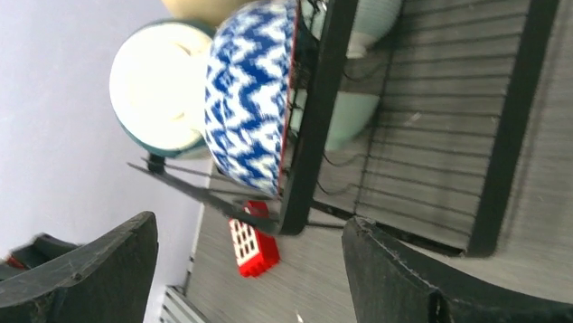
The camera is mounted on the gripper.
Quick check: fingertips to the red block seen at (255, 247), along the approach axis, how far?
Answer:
Roughly 20.3 cm.
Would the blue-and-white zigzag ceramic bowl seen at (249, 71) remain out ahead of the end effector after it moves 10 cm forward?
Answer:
no
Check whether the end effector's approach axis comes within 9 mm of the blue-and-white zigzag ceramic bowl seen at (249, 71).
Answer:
no
